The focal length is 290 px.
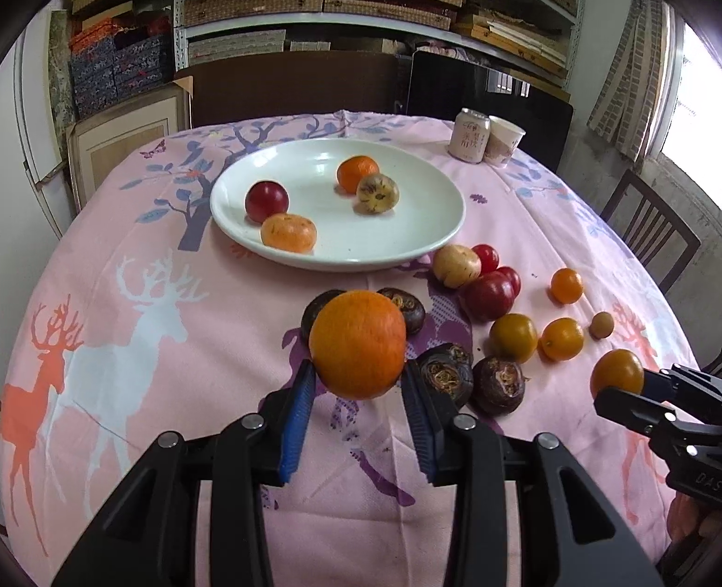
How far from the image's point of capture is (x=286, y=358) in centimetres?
17.9

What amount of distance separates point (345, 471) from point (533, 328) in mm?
159

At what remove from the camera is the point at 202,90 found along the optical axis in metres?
0.77

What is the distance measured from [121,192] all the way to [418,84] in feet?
3.50

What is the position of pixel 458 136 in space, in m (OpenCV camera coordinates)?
(0.169, -0.272, 0.421)

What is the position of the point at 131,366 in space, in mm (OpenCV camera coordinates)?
(-162, 51, 149)

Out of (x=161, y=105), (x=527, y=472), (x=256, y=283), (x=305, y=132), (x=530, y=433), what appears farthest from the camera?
(x=161, y=105)

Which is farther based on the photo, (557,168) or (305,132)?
(557,168)

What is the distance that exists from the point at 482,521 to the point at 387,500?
0.358 ft

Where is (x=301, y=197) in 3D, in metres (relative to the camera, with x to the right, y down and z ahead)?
(-0.064, -0.104, 0.293)

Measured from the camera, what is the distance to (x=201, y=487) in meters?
0.11

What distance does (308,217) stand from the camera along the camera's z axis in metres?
0.27

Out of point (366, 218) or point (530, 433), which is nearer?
point (530, 433)

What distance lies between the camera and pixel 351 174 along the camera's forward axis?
0.29 metres

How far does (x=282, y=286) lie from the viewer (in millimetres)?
218

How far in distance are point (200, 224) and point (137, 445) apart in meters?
0.22

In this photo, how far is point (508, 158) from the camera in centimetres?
43.9

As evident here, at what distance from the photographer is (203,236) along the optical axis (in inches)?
9.72

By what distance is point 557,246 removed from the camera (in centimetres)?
30.4

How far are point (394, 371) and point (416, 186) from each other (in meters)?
0.28

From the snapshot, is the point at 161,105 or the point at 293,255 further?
the point at 161,105

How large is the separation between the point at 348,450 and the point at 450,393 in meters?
0.07

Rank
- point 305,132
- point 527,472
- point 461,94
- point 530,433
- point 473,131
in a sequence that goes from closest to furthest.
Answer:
point 527,472, point 530,433, point 473,131, point 305,132, point 461,94
